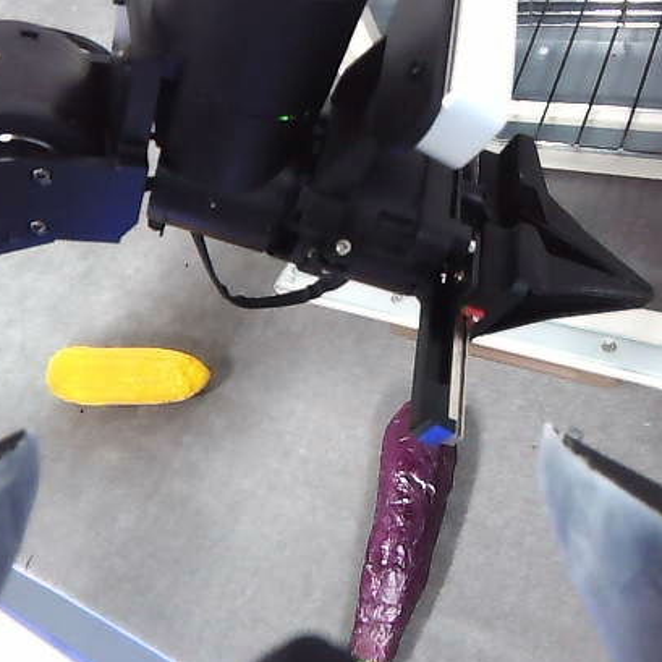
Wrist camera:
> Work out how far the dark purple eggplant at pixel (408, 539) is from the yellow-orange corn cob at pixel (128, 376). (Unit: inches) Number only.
9.0
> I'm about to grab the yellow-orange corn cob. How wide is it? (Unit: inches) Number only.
1.6
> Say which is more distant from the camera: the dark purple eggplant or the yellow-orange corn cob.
yellow-orange corn cob
